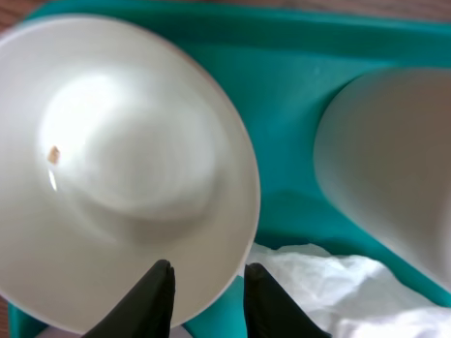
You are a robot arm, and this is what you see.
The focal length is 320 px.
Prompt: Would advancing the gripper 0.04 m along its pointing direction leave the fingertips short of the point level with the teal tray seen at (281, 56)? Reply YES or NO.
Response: YES

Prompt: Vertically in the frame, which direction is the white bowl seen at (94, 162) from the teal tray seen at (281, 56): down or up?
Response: down

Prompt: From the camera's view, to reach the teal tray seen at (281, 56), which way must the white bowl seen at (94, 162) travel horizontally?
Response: right

